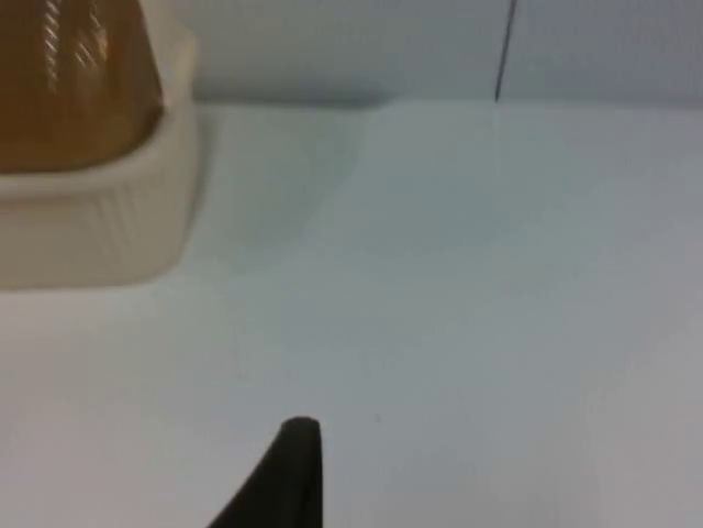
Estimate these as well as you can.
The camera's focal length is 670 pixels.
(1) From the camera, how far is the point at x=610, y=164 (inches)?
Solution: 22.5 in.
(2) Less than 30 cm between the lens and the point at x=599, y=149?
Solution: No.
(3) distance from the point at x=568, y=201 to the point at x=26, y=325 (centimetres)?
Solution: 41.5 cm.
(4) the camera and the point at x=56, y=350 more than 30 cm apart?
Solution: Yes.
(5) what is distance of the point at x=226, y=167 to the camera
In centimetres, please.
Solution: 57.9 cm.
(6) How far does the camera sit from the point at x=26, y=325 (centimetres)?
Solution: 46.3 cm.
